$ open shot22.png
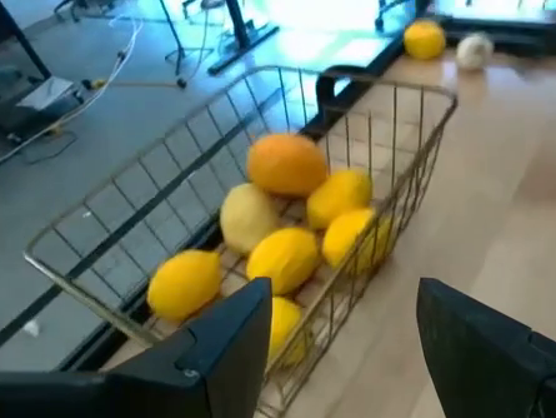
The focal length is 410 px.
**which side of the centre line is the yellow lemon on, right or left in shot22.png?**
Left.

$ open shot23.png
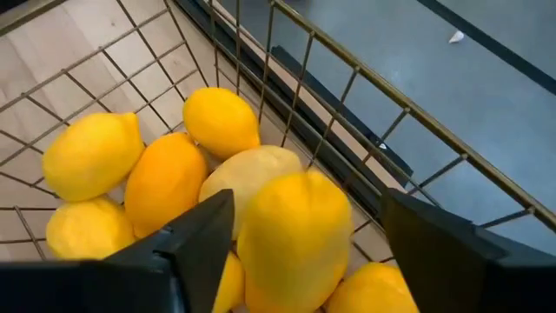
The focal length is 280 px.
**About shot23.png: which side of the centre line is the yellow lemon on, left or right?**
Left.

